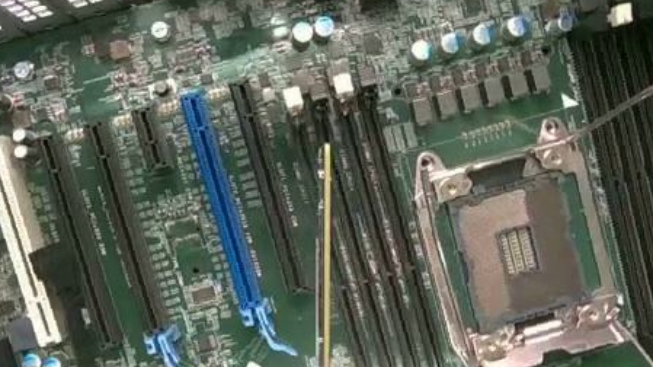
Input: Suppose another picture is butted against this photo's right edge. Is the green motherboard at column 189, row 303 nearer that shared border than the opposite edge?
(A) no (B) yes
Output: (A) no
Input: Would the empty processor socket have to move rightward in the picture to reach its centre?
(A) no (B) yes
Output: (A) no
Input: If the empty processor socket were slid straight up to the top edge of the photo, would it still be in the right half?
(A) yes (B) no
Output: (A) yes
